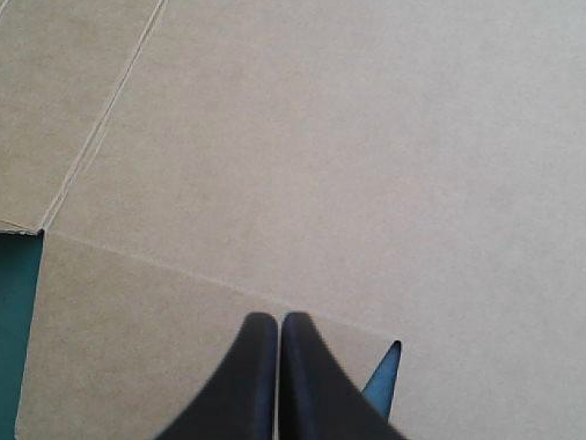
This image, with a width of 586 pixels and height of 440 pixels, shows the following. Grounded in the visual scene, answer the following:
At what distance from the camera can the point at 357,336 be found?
10.06 inches

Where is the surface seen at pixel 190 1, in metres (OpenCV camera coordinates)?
(-0.059, -0.127, 0.328)

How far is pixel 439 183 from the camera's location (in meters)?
0.279

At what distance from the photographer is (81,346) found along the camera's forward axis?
0.262m

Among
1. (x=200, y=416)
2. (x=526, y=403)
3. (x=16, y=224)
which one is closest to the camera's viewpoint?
(x=200, y=416)

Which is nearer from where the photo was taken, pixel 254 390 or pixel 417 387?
pixel 254 390

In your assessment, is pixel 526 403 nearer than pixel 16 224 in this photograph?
Yes

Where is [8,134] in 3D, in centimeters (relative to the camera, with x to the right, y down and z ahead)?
(-15.3, -4.6, 30.3)

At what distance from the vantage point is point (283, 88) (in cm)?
30.4

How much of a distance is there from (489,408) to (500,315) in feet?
0.129

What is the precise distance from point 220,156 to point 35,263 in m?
0.105

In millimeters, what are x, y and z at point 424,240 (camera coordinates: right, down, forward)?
(61, 9, 269)

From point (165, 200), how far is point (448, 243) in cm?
13.8

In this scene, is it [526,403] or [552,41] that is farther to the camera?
[552,41]

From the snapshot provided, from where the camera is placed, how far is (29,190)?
0.954 feet

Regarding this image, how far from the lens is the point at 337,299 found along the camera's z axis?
262 mm

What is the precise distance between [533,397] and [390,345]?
0.060 m

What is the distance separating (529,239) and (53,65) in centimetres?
26.5

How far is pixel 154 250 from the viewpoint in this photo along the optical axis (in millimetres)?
276

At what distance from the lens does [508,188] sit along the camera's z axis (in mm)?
276

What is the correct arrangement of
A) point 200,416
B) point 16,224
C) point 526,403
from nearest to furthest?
1. point 200,416
2. point 526,403
3. point 16,224

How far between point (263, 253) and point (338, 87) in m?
0.099

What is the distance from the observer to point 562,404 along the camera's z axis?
0.793 ft
